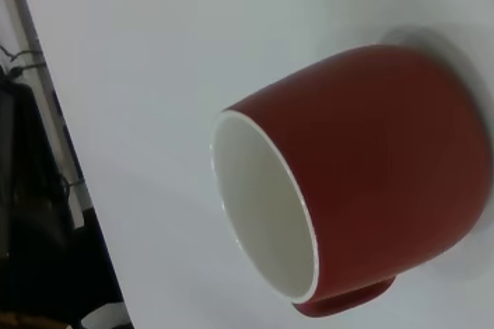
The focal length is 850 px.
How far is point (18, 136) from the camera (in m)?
1.38
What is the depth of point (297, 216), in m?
0.35
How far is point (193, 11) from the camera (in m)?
0.54
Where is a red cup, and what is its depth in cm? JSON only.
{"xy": [353, 165], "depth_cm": 30.3}
